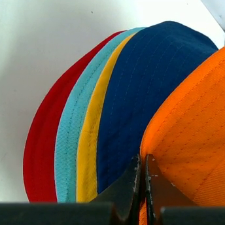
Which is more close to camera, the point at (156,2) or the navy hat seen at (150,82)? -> the navy hat seen at (150,82)
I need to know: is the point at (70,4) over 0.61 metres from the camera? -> nope
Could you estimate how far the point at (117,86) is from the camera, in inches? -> approximately 6.5 inches
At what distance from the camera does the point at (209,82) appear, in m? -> approximately 0.148 metres
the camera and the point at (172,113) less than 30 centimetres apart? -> yep
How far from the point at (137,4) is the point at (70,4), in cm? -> approximately 13.3 centimetres
